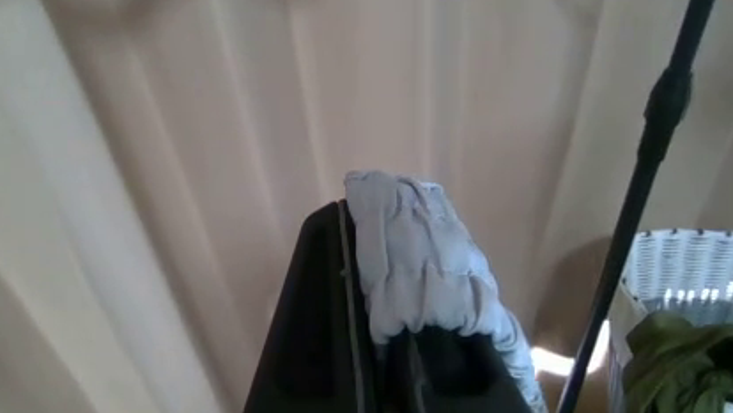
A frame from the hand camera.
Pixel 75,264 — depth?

61.1 cm

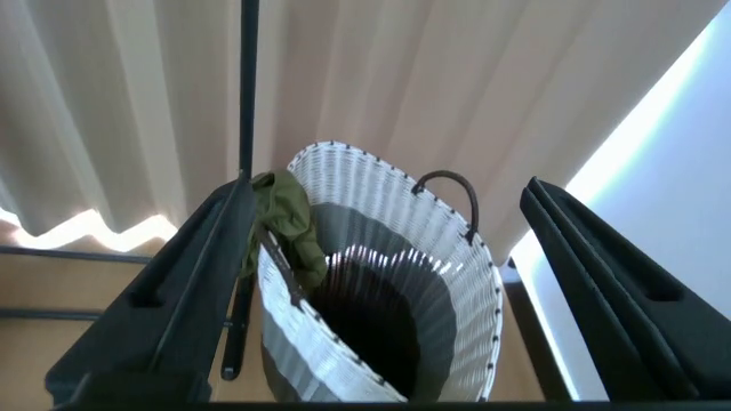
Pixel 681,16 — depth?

65.1 cm

